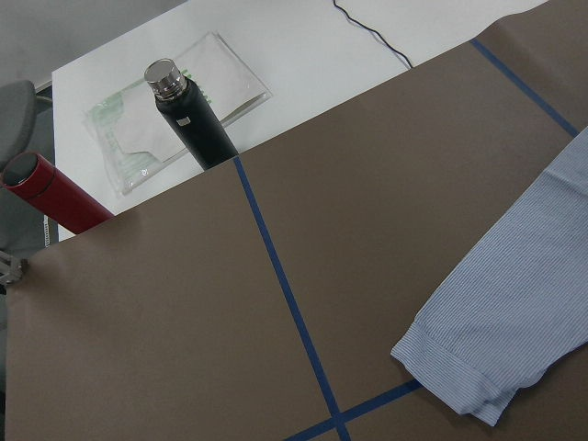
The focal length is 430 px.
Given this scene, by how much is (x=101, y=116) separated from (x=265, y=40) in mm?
408

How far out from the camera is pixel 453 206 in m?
0.52

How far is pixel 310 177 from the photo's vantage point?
0.60m

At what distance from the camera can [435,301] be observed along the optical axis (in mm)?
468

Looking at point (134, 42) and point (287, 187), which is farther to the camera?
point (134, 42)

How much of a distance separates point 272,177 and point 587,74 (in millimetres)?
442

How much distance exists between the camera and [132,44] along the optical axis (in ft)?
3.57

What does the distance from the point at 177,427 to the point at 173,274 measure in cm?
19.4

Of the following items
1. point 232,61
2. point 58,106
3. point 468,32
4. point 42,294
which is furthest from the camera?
point 58,106

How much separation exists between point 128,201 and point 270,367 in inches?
19.11

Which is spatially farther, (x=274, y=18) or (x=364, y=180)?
(x=274, y=18)

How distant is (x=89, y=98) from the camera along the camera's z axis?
102.1cm

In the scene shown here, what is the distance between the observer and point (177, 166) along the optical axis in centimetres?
82.6

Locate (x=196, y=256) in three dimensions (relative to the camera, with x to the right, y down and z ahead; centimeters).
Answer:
(-13.5, 4.6, 58.7)

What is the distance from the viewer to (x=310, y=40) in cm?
91.0

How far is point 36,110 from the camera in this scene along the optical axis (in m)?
1.62

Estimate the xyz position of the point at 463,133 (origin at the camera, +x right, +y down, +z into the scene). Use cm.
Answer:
(22.4, -11.9, 56.7)

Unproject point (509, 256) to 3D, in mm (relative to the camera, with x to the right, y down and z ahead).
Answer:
(236, 37, 469)

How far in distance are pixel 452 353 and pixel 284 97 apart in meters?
0.59

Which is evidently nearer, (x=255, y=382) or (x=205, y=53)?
(x=255, y=382)

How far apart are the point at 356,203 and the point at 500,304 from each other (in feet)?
0.68

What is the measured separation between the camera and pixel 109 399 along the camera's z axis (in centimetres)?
51.8

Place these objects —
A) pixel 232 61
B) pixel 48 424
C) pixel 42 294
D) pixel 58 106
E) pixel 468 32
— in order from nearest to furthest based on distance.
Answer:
1. pixel 48 424
2. pixel 42 294
3. pixel 468 32
4. pixel 232 61
5. pixel 58 106
